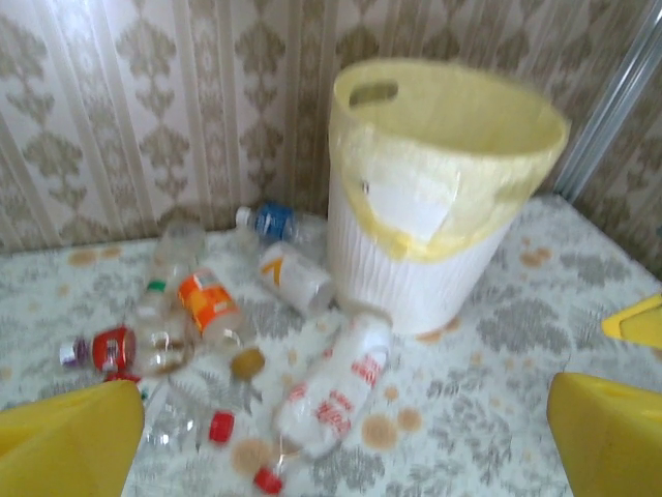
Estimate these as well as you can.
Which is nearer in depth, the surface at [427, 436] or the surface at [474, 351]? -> The surface at [427, 436].
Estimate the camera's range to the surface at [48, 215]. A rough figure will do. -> 59 cm.
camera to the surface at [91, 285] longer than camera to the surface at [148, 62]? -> Yes.
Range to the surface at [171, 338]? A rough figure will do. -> 51 cm.
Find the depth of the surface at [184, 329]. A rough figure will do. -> 52 cm.
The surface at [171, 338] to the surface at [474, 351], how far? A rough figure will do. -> 41 cm.
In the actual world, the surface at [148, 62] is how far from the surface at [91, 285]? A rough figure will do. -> 32 cm.
